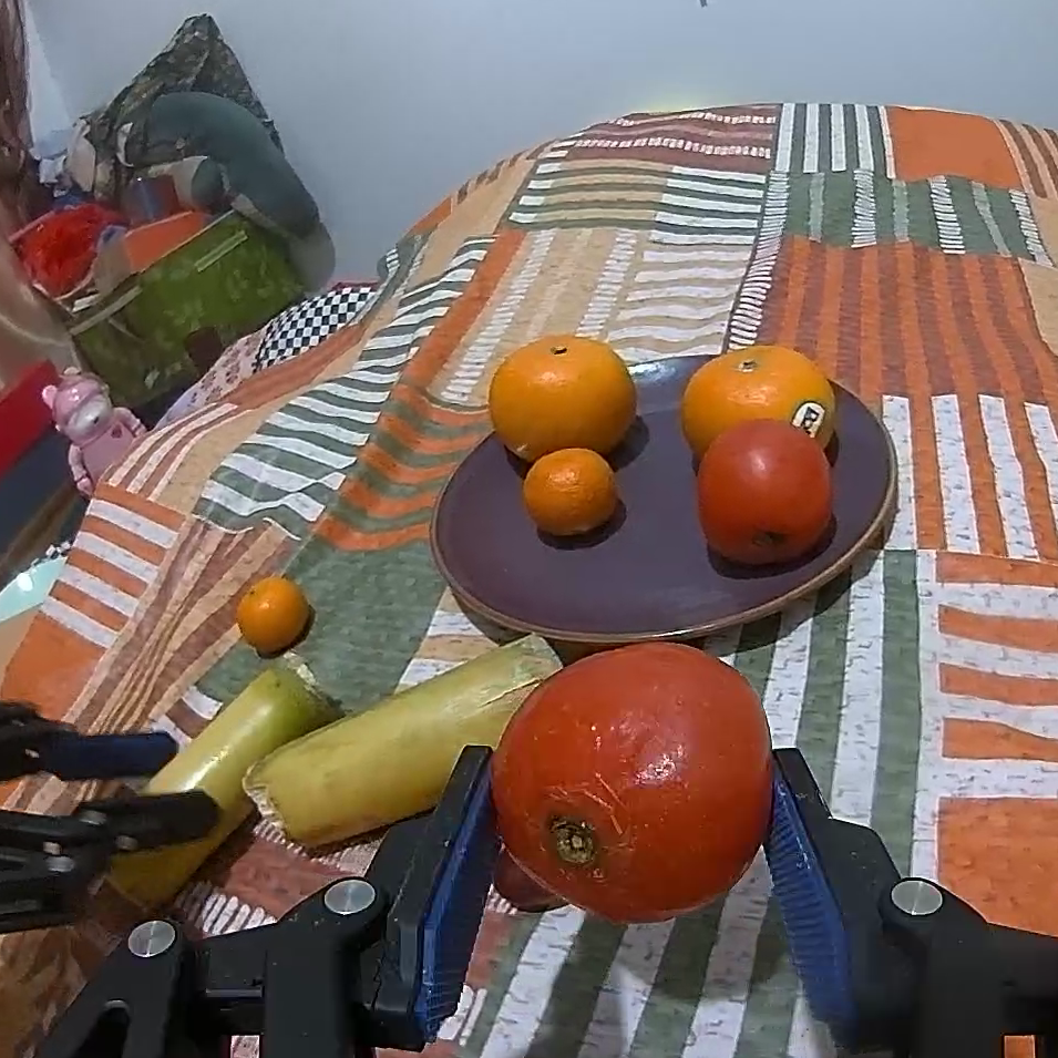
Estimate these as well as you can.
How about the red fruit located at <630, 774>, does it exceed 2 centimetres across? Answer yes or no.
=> Yes.
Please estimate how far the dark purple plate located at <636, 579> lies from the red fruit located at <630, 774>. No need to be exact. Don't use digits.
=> Sixteen centimetres.
